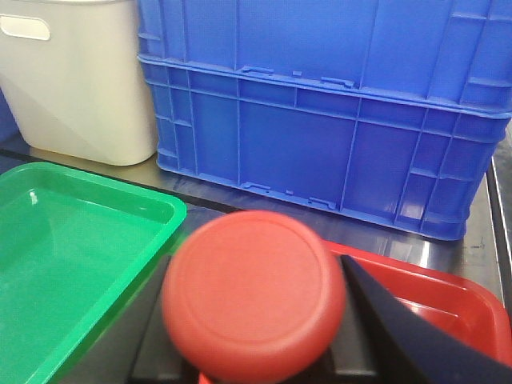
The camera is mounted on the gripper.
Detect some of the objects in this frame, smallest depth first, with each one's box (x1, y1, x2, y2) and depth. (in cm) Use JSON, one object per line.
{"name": "blue plastic crate", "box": [138, 0, 512, 114], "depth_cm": 36.5}
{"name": "red plastic tray", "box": [326, 242, 512, 366], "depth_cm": 37.3}
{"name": "blue plastic crate", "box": [141, 59, 509, 239], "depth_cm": 43.0}
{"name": "green plastic tray", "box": [0, 162, 186, 384], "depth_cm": 45.1}
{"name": "beige plastic bin", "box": [0, 0, 157, 165], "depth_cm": 50.8}
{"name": "blue plastic crate", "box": [0, 90, 18, 142], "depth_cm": 64.6}

